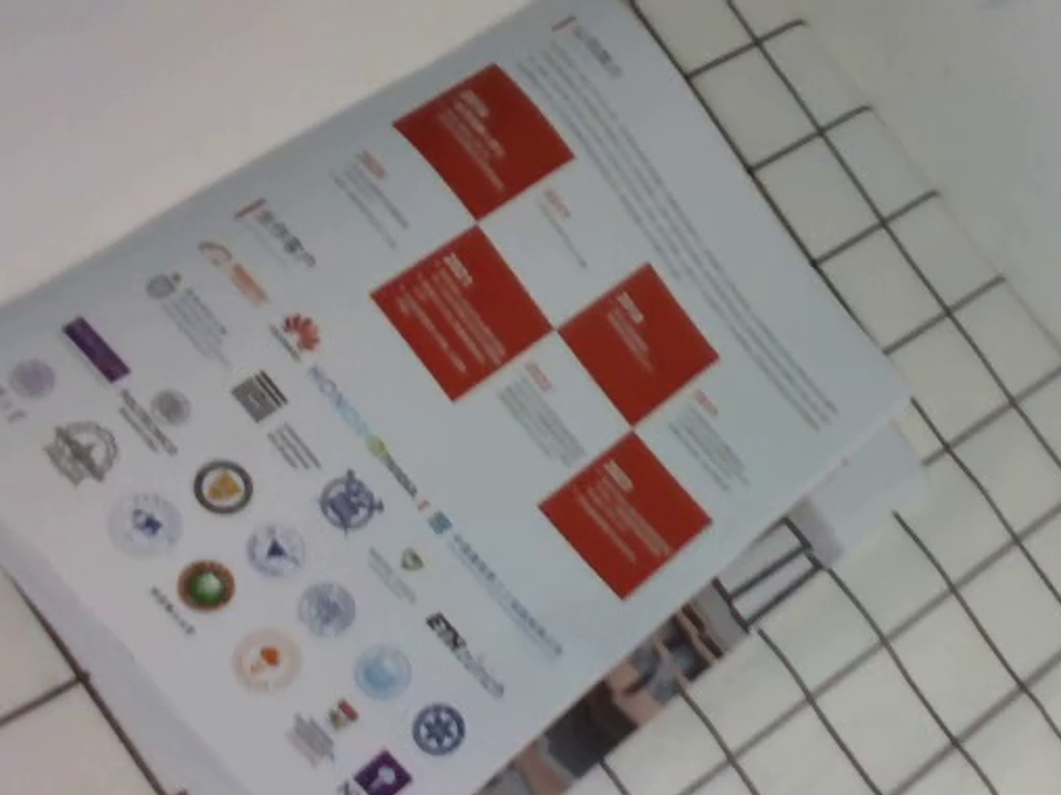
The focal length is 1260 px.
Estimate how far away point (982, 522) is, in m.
0.514
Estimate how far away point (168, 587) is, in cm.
39.2
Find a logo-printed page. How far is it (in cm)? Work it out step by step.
Location: (406, 422)
Edges: (125, 645), (742, 173)
Size in pixels = √((742 - 125)² + (645 - 173)²) = 777 px
Actual size ≈ 28.8 cm
Distance = focal length × actual size / size in pixels = 1260 × 28.8 / 777 = 46.7 cm
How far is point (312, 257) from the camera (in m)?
0.428
